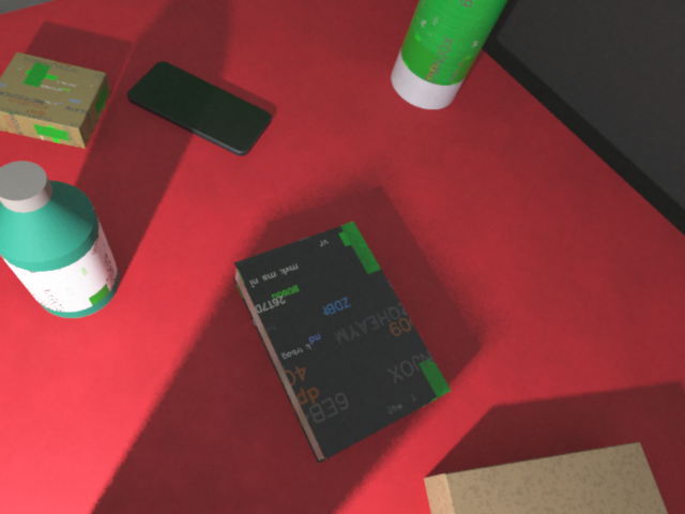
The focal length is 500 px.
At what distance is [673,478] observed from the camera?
1.551ft

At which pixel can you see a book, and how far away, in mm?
[337, 337], 431 mm

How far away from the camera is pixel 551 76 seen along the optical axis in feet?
2.393

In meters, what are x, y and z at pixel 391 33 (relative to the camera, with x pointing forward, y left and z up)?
(0.689, -0.067, 0.307)

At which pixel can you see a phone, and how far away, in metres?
(200, 107), 0.547 metres

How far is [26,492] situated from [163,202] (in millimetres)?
264

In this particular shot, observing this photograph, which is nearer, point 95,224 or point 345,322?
point 95,224

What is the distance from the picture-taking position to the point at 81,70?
1.672 ft

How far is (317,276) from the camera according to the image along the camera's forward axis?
1.490 ft

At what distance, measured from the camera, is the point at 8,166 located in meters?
0.312

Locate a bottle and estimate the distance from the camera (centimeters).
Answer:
[55, 242], 33.4 centimeters

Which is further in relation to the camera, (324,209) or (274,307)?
(324,209)

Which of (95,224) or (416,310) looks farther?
(416,310)

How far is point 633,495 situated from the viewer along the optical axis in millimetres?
409

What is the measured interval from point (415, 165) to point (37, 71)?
406mm

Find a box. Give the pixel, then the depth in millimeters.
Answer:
(51, 100), 485 millimeters

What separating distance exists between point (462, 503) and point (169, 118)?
18.08 inches

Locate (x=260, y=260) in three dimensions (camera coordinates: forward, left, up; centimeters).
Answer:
(45.0, 7.4, -0.3)

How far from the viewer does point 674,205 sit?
68.6 centimetres

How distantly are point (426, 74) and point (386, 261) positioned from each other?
0.782 ft

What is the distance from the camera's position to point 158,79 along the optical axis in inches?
21.76
